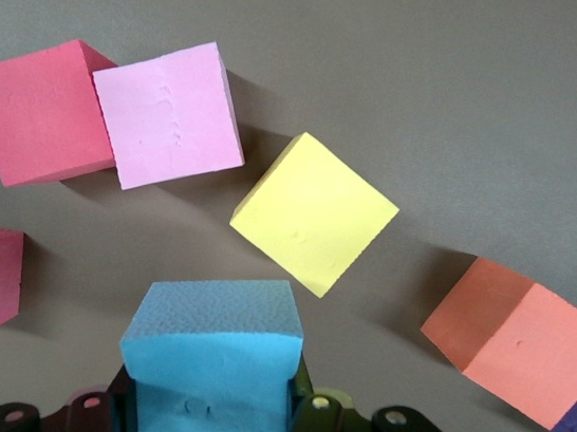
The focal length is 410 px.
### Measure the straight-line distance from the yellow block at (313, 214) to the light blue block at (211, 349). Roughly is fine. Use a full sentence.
The yellow block at (313, 214) and the light blue block at (211, 349) sit about 10cm from each other.

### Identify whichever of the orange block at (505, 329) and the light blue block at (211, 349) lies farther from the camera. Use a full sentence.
In terms of distance to the camera, between the orange block at (505, 329) and the light blue block at (211, 349) the larger belongs to the orange block.

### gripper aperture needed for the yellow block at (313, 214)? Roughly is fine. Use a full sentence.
The physical width of the yellow block at (313, 214) comes out to 6cm.

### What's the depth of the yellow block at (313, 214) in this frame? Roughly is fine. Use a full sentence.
The estimated depth of the yellow block at (313, 214) from the camera is 21cm.

